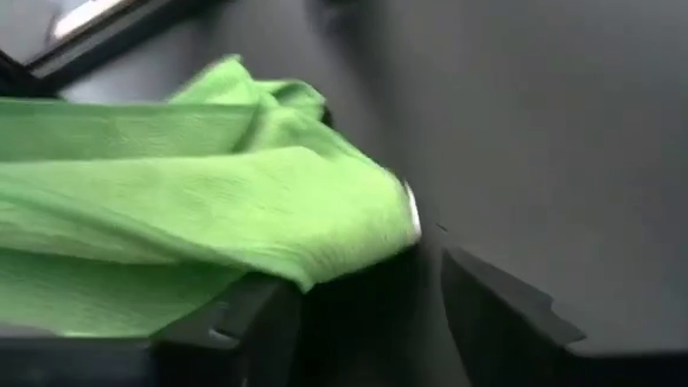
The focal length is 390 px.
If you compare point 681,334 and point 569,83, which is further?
point 569,83

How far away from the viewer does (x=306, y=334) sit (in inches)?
6.68

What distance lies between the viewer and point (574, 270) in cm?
14.7

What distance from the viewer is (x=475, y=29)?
23.4 centimetres

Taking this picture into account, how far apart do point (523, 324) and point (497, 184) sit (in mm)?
120

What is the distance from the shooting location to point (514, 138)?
0.186 metres

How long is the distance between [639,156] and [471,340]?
129 mm

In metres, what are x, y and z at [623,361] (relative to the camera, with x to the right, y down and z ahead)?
(0.034, 0.020, 0.046)

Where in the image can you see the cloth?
(185, 228)

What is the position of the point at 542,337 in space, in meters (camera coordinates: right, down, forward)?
(0.031, 0.023, 0.061)

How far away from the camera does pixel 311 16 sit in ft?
1.007

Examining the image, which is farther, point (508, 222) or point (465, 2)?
point (465, 2)

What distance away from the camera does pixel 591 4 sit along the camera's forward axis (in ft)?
0.696

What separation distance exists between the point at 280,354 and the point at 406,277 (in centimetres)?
9.7

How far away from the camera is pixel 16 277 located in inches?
4.09

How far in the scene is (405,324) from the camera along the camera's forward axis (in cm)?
15.8

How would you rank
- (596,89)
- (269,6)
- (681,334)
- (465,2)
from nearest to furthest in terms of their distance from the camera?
(681,334) < (596,89) < (465,2) < (269,6)
